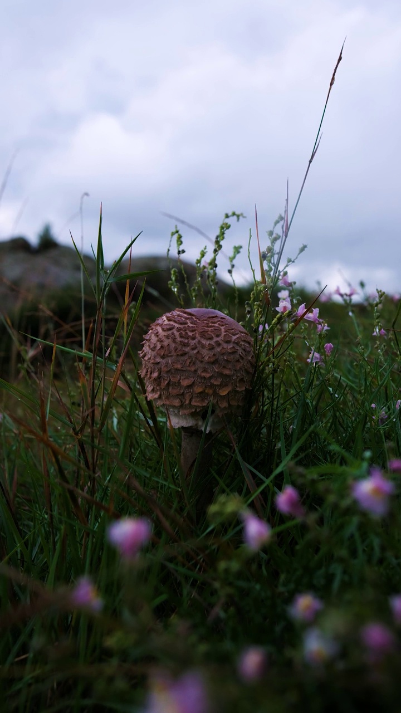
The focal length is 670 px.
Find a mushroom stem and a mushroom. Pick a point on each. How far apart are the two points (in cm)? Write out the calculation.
Mushroom stem: pixel (203, 465), depth ≈ 46.9 cm
Mushroom: pixel (196, 372), depth ≈ 42.7 cm
Offset across the image ≈ 6.6 cm
Depth offset = 46.9 - 42.7 = 4.2 cm
Straight-line distance = sqrt(offset across the image^2 + depth offset^2) = sqrt(6.6^2 + 4.2^2) = 7.8 cm
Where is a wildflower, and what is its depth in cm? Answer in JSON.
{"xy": [373, 493], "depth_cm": 25.8}
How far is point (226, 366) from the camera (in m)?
0.427
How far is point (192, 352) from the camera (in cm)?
42.8
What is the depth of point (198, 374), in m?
0.426
